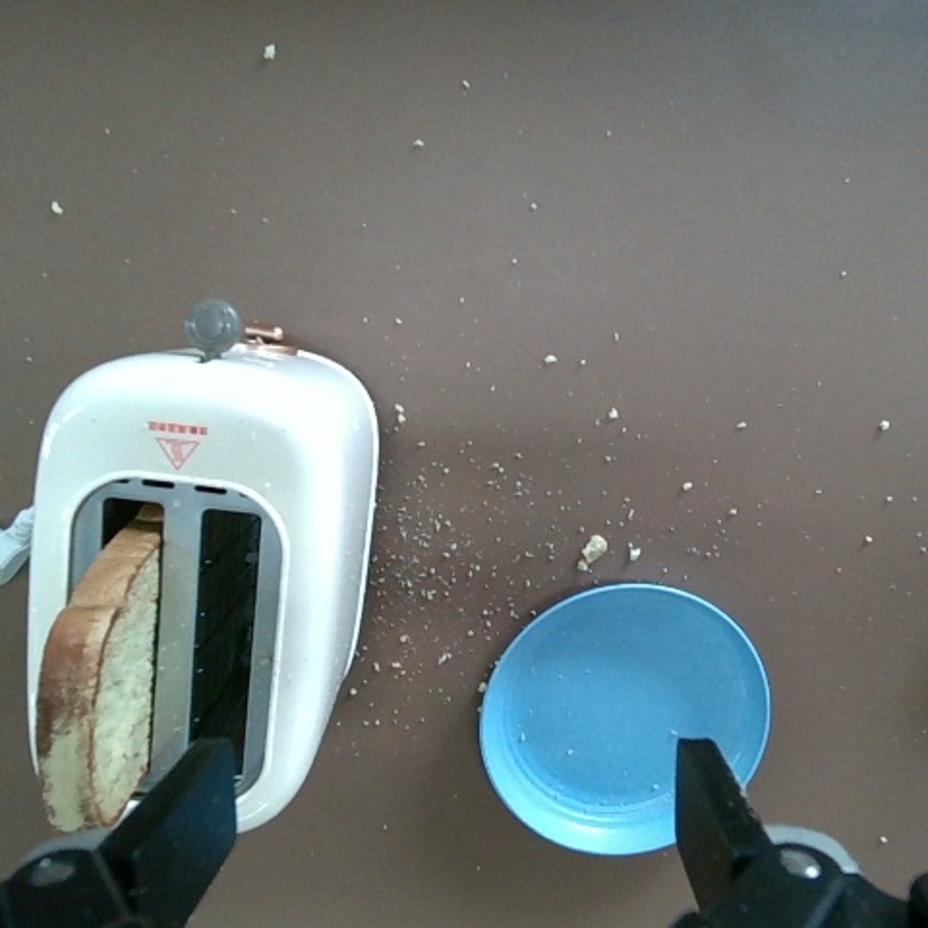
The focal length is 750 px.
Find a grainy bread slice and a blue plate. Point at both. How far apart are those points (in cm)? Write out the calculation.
Grainy bread slice: pixel (97, 671), depth ≈ 26.0 cm
Blue plate: pixel (629, 667), depth ≈ 51.3 cm
Offset in the image plane ≈ 23.6 cm
Depth offset = 51.3 − 26.0 = 25.3 cm
Distance = √(offset in the image plane² + depth offset²) = √(23.6² + 25.3²) = 34.6 cm
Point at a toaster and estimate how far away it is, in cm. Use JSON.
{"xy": [242, 434], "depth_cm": 31.0}
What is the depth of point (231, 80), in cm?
43.4
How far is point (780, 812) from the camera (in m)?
0.551
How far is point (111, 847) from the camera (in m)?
0.116
